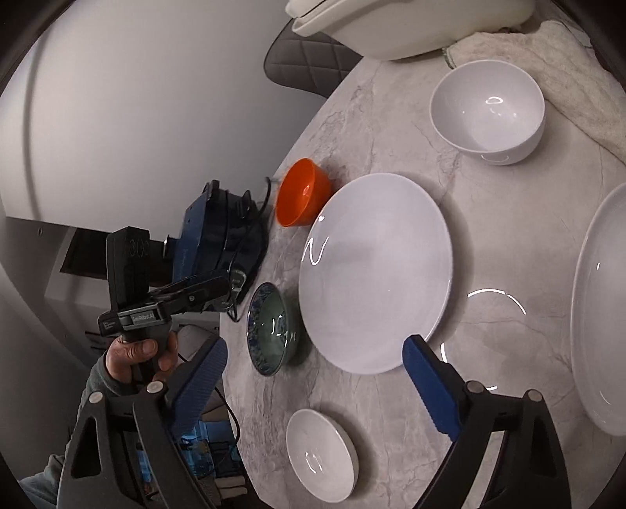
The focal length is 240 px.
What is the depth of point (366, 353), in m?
0.260
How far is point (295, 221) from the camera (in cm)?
36.7
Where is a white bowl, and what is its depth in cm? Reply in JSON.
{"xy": [487, 111], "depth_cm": 15.9}
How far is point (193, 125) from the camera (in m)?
0.714
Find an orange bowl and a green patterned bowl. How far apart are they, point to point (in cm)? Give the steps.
Orange bowl: pixel (299, 197), depth: about 41.9 cm
Green patterned bowl: pixel (271, 327), depth: about 43.3 cm
Offset across the image: about 24.0 cm
Depth offset = 43.3 - 41.9 = 1.4 cm
Straight-line distance = sqrt(offset across the image^2 + depth offset^2) = sqrt(24.0^2 + 1.4^2) = 24.0 cm
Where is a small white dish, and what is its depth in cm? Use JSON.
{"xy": [321, 454], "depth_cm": 29.5}
